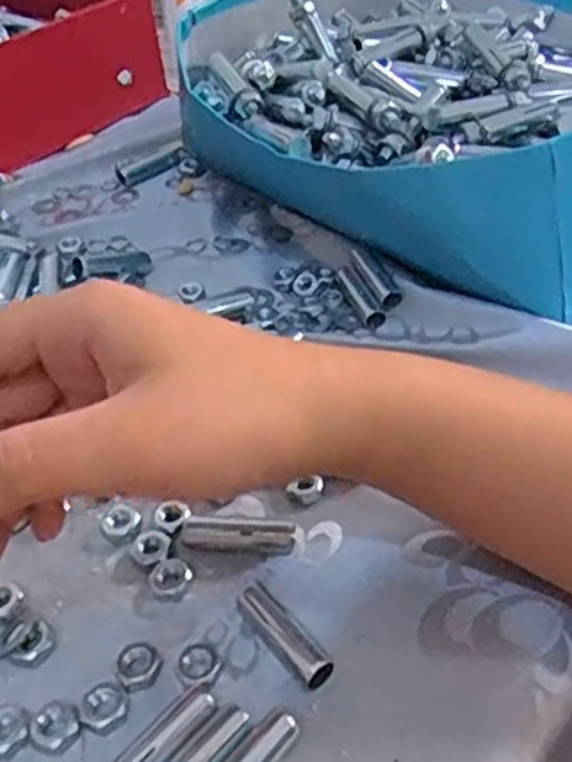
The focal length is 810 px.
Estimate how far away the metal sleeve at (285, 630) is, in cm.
26.3
